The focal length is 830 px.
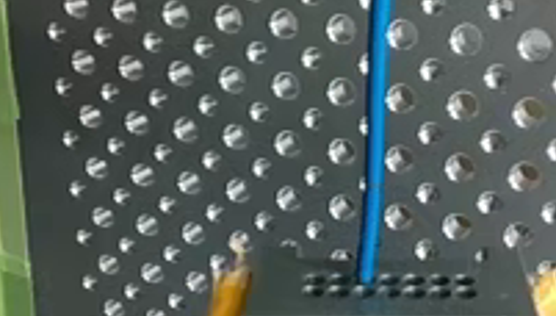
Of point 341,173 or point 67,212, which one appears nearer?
point 341,173

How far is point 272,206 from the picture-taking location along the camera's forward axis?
292 mm

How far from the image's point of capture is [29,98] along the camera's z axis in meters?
0.33

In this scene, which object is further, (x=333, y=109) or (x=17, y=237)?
(x=17, y=237)

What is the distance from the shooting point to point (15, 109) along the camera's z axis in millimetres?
333

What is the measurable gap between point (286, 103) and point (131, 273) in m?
0.10

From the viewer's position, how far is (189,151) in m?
0.30

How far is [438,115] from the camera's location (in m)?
0.25

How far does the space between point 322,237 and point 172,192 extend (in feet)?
0.20

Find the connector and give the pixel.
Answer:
(388, 309)

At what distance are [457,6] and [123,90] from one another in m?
0.13

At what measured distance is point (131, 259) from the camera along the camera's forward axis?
0.33 metres

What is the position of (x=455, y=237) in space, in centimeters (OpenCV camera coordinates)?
(5.7, 2.5, 26.4)

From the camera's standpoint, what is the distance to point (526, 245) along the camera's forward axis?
25.3 cm

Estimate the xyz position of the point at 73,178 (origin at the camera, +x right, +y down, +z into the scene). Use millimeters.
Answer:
(-78, 8, 331)

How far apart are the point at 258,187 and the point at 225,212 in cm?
1.8

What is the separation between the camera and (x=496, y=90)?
241 millimetres

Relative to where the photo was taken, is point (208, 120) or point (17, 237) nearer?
point (208, 120)
